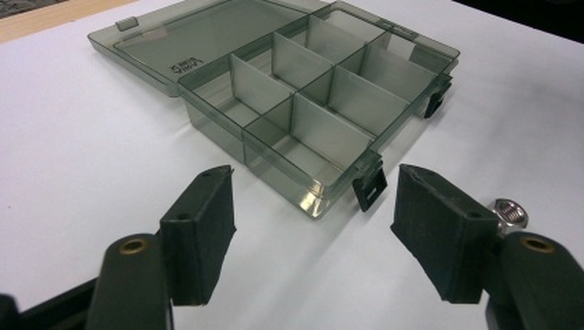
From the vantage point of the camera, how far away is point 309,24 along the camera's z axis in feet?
0.91

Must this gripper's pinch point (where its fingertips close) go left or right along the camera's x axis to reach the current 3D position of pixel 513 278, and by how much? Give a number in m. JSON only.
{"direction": "right", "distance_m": 0.032}

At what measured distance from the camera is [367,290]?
0.546 ft

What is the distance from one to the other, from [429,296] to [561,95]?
279 millimetres

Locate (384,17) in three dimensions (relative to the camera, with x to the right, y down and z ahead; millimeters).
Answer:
(121, -188, 378)

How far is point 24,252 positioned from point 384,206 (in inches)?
8.46

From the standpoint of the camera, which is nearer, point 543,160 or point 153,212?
point 153,212

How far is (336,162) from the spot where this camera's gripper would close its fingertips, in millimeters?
106

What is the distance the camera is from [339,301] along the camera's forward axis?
161 millimetres

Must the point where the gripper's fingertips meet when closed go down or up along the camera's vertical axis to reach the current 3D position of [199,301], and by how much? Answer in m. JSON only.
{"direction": "down", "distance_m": 0.026}

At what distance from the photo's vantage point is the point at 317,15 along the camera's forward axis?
283 mm

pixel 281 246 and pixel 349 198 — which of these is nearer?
pixel 281 246

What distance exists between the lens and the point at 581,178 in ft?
0.77

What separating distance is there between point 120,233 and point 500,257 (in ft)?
0.60

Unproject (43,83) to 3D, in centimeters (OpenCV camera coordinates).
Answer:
(-20.8, -6.9, 25.0)

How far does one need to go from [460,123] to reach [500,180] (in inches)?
2.47

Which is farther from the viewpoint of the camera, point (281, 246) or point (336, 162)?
point (336, 162)

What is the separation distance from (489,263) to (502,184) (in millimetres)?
194

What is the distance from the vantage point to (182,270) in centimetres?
6.9

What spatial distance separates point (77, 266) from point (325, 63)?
0.21 m

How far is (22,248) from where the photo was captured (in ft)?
0.54

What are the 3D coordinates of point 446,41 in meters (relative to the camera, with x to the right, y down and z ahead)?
(0.185, -0.145, 0.349)

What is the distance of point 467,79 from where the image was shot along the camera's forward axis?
1.009 feet

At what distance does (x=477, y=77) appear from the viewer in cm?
31.0

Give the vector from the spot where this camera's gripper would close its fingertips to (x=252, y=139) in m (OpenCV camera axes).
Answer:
(-0.032, -0.021, 0.062)

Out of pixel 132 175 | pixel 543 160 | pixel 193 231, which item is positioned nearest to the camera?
pixel 193 231

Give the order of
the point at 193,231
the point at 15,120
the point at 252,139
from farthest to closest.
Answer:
the point at 15,120, the point at 252,139, the point at 193,231
